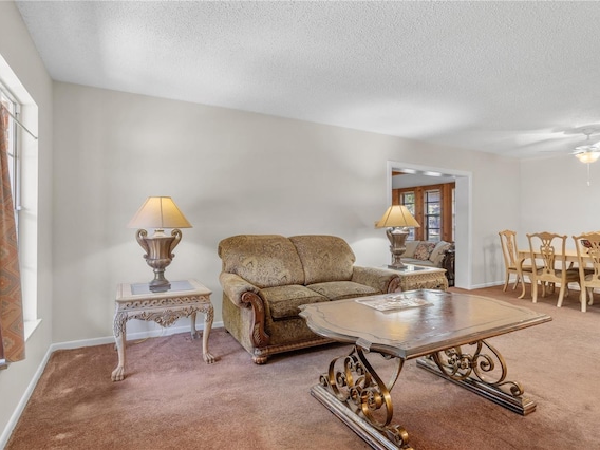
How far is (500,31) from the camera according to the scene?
234 centimetres

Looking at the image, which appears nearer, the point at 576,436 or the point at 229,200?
the point at 576,436

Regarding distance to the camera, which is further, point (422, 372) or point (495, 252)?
point (495, 252)

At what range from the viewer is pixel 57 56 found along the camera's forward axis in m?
2.82

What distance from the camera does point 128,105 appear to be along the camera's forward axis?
3532mm

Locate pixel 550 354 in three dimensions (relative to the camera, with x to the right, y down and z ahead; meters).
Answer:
(2.13, 1.10, 2.96)

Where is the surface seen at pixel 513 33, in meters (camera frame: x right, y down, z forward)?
(1.44, -1.29, 2.36)

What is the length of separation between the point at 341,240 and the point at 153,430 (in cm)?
272

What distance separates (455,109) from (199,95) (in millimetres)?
2723

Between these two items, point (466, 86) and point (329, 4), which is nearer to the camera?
point (329, 4)

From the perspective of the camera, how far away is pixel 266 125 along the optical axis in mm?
4176

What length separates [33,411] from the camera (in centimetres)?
218

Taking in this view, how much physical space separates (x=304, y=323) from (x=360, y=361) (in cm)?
100

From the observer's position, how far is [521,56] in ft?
8.80

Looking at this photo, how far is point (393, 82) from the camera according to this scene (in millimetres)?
3225

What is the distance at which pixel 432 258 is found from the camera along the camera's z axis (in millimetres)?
6374

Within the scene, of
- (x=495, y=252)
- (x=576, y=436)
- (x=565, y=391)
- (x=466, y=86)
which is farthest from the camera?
(x=495, y=252)

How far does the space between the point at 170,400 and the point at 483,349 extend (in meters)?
2.56

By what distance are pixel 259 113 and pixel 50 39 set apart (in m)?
2.01

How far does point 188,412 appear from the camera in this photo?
84.4 inches

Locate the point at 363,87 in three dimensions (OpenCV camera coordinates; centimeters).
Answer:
(60, -129, 334)

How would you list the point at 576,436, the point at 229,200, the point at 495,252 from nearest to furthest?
the point at 576,436 → the point at 229,200 → the point at 495,252

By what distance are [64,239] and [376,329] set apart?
2.88 metres
